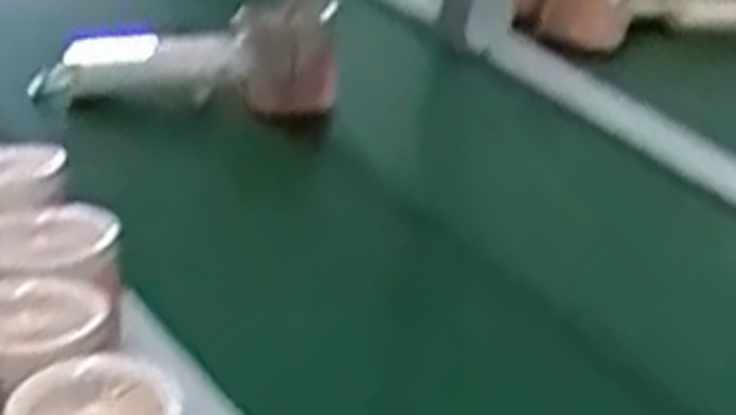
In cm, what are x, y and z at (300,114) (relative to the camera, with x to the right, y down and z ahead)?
(-4.4, -6.1, 98.2)

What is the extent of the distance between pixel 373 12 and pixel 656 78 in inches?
10.05

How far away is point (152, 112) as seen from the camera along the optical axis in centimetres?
97.1

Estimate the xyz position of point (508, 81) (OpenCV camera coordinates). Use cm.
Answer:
(11.4, -10.3, 124.4)

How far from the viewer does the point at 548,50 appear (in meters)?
1.205

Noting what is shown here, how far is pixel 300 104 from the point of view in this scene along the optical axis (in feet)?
3.184

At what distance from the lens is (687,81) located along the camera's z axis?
1282mm

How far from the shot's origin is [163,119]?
38.40 inches

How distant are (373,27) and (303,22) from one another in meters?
0.202

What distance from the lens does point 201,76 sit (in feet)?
3.230

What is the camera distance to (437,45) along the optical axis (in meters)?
1.194

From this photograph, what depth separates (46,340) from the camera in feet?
1.825

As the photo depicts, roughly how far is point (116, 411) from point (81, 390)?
1.7 cm

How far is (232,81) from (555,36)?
319 millimetres

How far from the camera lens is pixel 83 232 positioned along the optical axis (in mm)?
636

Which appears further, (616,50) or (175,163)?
(616,50)

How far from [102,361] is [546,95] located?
0.762 metres

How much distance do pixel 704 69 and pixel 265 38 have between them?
471 mm

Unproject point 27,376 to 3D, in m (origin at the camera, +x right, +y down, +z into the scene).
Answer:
(-0.126, 0.062, 0.543)
